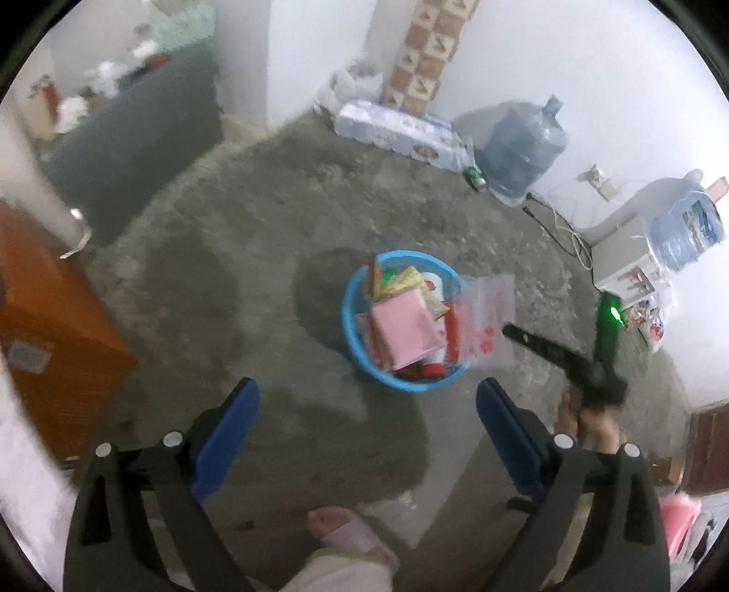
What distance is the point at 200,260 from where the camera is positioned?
2.016 feet

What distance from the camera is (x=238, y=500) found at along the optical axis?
445 millimetres

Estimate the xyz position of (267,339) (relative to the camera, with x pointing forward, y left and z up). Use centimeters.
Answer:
(59.0, 21.8, -7.0)

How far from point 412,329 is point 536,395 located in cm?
56.5

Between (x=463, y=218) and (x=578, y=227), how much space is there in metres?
0.766

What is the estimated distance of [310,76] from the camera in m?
0.768

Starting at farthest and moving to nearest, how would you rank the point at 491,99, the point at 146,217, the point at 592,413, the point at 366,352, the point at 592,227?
the point at 592,227 → the point at 491,99 → the point at 146,217 → the point at 366,352 → the point at 592,413

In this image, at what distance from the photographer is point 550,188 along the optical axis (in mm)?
993

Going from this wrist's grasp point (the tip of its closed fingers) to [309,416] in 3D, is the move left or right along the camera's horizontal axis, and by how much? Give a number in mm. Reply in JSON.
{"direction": "left", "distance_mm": 119}

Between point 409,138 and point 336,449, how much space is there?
98.3 centimetres

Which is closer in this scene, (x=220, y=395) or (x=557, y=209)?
(x=220, y=395)

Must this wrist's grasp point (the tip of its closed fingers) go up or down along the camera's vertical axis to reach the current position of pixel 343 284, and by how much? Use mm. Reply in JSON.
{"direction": "up", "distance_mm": 90}

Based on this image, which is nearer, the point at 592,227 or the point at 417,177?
the point at 417,177

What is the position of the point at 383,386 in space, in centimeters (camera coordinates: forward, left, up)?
(60.9, -4.0, -17.7)

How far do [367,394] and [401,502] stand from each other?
272 millimetres

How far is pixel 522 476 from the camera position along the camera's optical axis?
0.068 meters

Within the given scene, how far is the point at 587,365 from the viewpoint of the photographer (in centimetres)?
19.7

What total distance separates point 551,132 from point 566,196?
436mm

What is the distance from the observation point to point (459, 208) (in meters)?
0.879

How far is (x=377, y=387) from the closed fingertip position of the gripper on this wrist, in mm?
497

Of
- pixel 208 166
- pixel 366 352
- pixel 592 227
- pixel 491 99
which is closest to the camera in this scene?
pixel 366 352

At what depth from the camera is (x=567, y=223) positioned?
42.27 inches

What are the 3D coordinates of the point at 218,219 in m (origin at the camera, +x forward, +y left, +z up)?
(0.665, 0.405, 0.241)

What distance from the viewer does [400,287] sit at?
455 mm

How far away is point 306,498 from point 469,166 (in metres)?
1.177

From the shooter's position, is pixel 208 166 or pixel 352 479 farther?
pixel 208 166

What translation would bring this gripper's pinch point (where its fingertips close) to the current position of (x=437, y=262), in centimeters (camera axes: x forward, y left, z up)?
(39.1, -13.7, 12.0)
